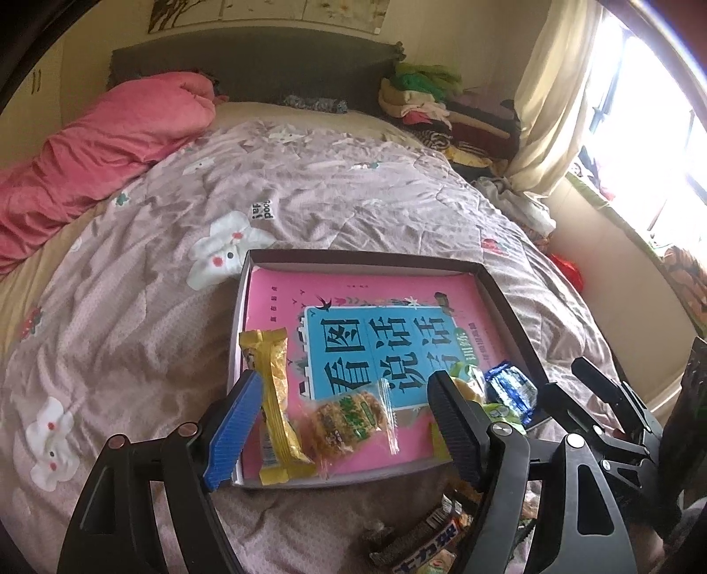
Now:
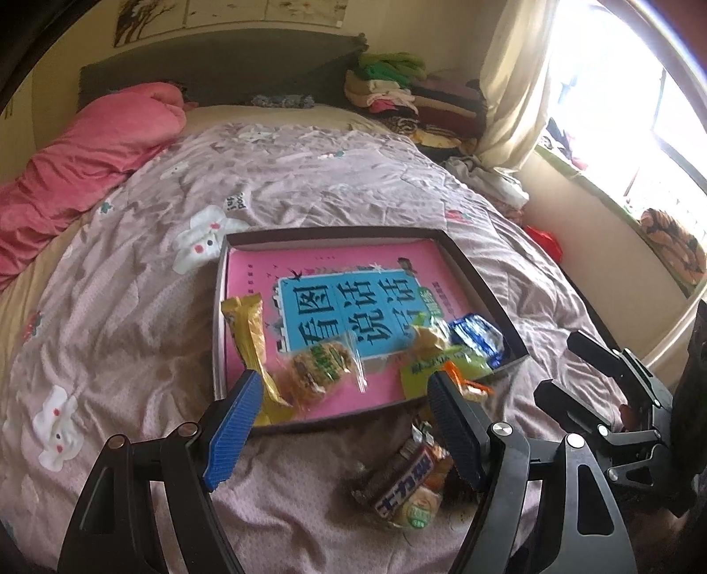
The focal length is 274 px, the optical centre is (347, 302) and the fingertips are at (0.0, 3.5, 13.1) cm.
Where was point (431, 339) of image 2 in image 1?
[469, 394]
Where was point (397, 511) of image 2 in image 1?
[412, 572]
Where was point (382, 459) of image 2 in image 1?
[405, 522]
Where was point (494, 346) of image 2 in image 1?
[528, 403]
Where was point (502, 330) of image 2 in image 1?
[537, 384]
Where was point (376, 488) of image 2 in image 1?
[396, 553]
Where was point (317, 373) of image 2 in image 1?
[345, 430]
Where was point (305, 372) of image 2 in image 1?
[332, 429]
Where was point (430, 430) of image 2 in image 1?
[458, 495]
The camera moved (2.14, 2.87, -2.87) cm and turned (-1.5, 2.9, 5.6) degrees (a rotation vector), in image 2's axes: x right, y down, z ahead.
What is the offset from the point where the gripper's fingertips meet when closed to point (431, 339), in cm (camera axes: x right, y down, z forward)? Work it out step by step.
In image 1: (469, 394)
Lens distortion: too large to triangulate
Depth by eye ≈ 23.7 cm
Right of the camera ≈ 7.6 cm
Down from the camera ≈ 3.3 cm
From the fingertips = (right, down, depth) − fingertips = (7.6, 3.3, 23.7) − (0.0, 3.5, 13.1) = (7.6, -0.2, 10.6) cm
Would the fingertips close on that exact spot? no
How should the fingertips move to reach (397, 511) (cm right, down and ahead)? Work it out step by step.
In image 1: (412, 572)
Lens distortion: too large to triangulate
Depth by eye ≈ 14.9 cm
Right of the camera ≈ 3.5 cm
Down from the camera ≈ 14.8 cm
From the fingertips = (right, down, depth) − fingertips = (3.5, 14.8, 14.9) − (0.0, 3.5, 13.1) = (3.5, 11.3, 1.8) cm
Would the fingertips close on that exact spot? no
